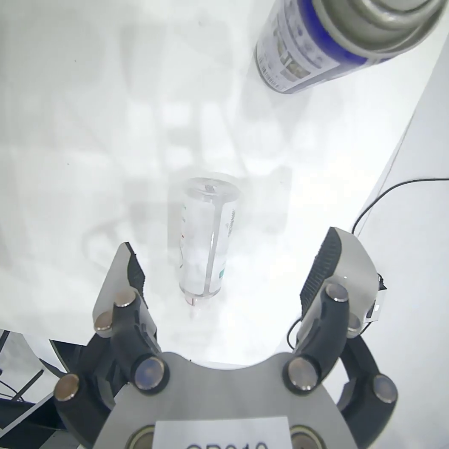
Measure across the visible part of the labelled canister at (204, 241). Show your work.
Physical span ≈ 3.8 cm
Edges: (180, 237), (228, 245)
Span in the image = sqrt((228 - 180)^2 + (245 - 237)^2) = 49 px
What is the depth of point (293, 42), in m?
0.068
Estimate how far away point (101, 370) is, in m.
0.068
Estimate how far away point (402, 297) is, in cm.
103.2
